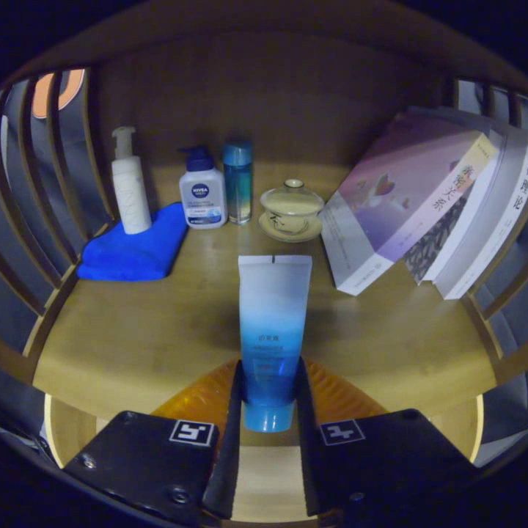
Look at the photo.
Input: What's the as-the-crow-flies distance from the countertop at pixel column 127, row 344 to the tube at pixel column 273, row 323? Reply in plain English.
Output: Somewhere around 0.166m.
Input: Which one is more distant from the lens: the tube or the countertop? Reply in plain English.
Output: The countertop is the more distant one.
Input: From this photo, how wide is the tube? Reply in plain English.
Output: I'd say 0.031m.
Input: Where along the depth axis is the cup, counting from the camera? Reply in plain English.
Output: The camera is 0.272m from the cup.
